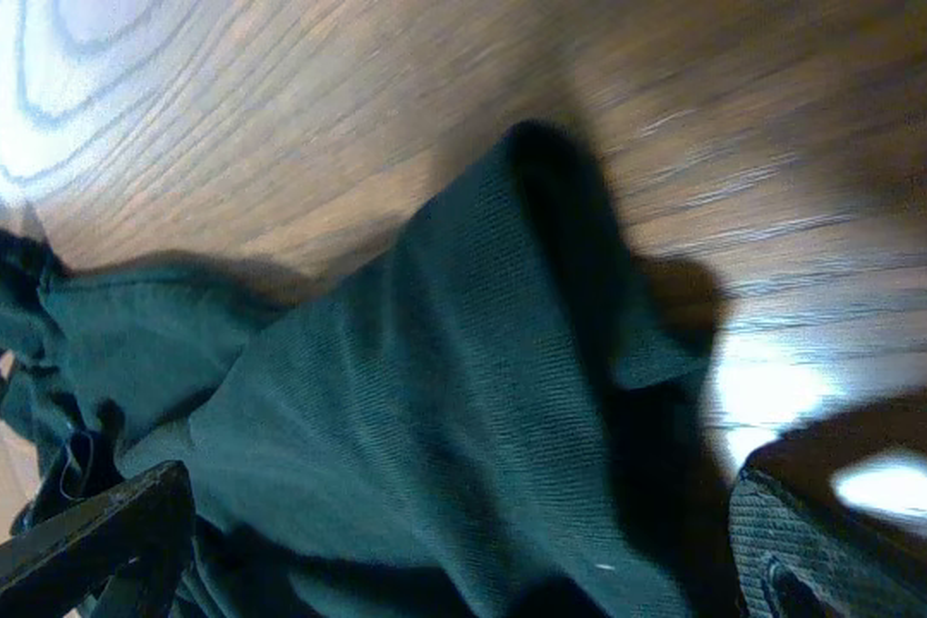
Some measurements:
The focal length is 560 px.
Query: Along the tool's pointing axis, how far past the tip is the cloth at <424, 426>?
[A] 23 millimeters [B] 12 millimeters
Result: A
